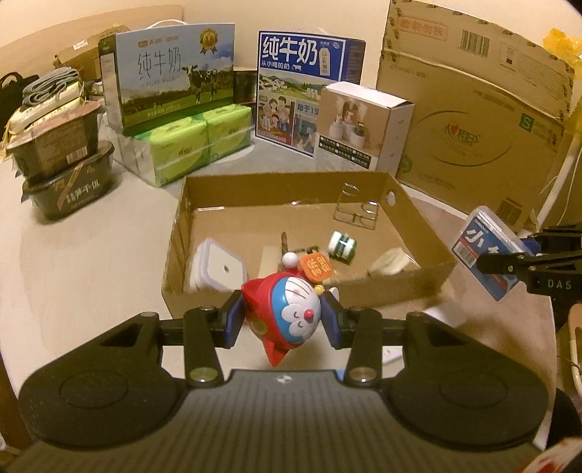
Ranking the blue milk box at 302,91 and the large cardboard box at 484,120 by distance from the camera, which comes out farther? The blue milk box sits farther back.
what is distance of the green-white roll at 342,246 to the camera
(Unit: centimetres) Around 34.8 centimetres.
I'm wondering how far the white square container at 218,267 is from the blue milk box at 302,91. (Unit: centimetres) approx 43.2 centimetres
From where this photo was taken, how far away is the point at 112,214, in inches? Roughly 15.9 inches from the viewpoint.
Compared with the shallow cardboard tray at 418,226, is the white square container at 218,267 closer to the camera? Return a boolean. True
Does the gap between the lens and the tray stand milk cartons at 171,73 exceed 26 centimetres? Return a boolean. True
